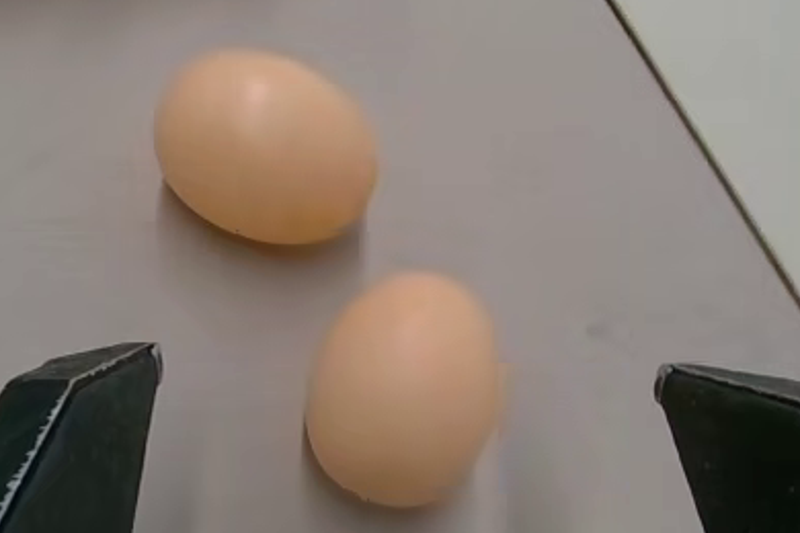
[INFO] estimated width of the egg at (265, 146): 46 millimetres
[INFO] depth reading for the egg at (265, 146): 153 millimetres
